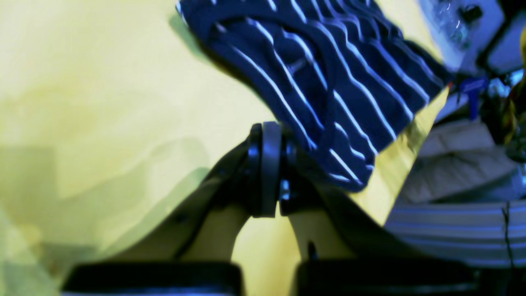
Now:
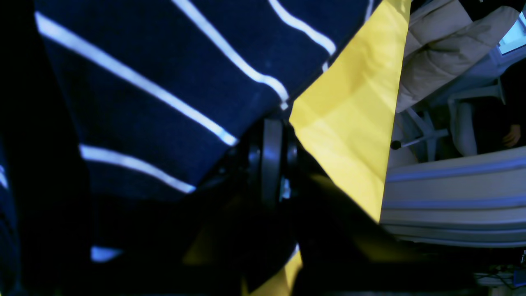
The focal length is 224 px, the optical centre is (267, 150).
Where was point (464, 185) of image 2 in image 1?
[438, 217]
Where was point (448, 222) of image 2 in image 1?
[426, 235]
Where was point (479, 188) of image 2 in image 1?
[446, 219]
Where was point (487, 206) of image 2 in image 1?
[448, 228]
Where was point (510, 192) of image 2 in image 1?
[461, 222]
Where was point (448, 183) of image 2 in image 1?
[430, 215]
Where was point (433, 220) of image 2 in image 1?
[418, 234]
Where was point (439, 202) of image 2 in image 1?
[422, 224]
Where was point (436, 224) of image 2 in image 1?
[419, 236]
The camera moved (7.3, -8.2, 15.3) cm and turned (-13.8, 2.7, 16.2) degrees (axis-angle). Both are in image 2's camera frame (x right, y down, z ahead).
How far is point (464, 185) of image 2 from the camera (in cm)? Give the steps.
Match in image 1: (438, 217)
Lens distortion: small
Corrected for the turn = (438, 217) rotated by (13.8, -2.7, -16.2) degrees = (423, 115)
Parallax in y = 115 - 185 = -70 px
Pixels from centre = 115 - 150 = -35 px
Depth = (focal length * move down - pixels from centre * move ahead) / parallax = (224 * (-8.2) - (-35) * 15.3) / (-70) = (-1836.8 - (-535.5)) / (-70) = -1301.3 / (-70) = 18.6 cm
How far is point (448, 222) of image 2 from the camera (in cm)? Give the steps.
Match in image 1: (426, 235)
Lens distortion: small
Corrected for the turn = (426, 235) rotated by (13.8, -2.7, -16.2) degrees = (414, 134)
Parallax in y = 134 - 222 = -88 px
Pixels from centre = 134 - 150 = -16 px
Depth = (focal length * move down - pixels from centre * move ahead) / parallax = (224 * (-8.2) - (-16) * 15.3) / (-88) = (-1836.8 - (-244.8)) / (-88) = -1592 / (-88) = 18.1 cm
